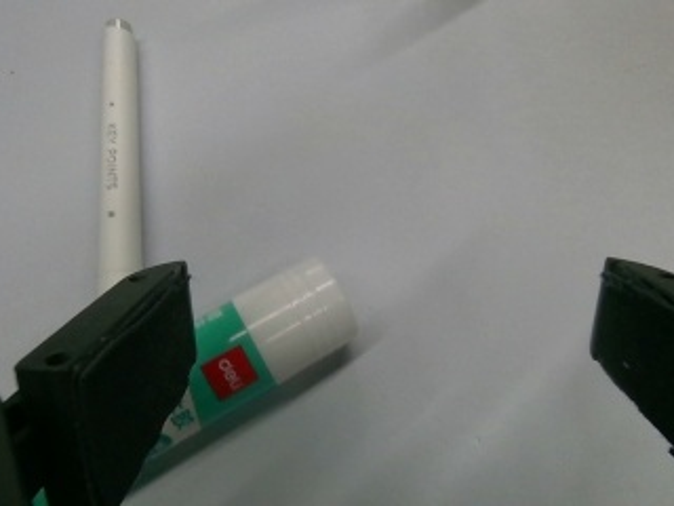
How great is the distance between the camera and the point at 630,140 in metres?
0.173

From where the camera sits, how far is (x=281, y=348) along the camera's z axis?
11.3 centimetres

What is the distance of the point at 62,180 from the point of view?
16.5 cm

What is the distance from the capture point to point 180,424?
0.108m

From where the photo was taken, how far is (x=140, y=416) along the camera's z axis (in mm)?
72

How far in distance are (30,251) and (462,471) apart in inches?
5.88

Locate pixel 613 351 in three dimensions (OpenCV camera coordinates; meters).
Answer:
(0.052, 0.018, 0.084)

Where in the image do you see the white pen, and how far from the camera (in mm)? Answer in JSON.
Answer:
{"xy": [119, 159], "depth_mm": 154}

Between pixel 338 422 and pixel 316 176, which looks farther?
pixel 316 176

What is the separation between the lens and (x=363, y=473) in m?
0.120

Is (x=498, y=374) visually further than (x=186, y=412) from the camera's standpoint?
Yes

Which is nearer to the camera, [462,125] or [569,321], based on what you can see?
[569,321]

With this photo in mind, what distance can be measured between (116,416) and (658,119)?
8.25 inches

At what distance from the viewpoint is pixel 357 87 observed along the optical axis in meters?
0.186

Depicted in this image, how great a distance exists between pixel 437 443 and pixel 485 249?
6.4 centimetres

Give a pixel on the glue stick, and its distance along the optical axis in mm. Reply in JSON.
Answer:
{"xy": [268, 338], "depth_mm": 112}

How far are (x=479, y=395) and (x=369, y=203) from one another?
2.82 inches

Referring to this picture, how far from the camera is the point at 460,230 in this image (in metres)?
0.155

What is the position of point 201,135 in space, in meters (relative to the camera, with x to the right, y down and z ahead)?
(-0.051, -0.044, 0.174)
